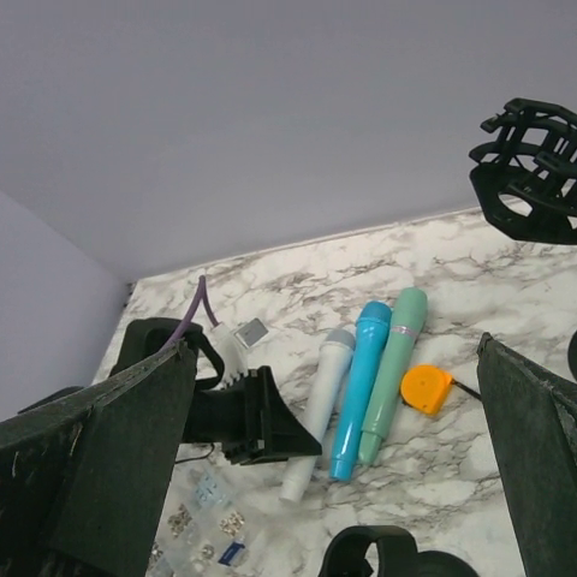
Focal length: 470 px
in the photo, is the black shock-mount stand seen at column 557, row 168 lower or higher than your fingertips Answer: higher
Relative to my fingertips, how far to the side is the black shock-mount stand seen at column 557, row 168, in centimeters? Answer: right: 12.4 cm
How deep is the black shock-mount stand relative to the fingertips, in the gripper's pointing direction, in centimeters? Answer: 14.6 cm
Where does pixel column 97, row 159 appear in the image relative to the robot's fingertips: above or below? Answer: above
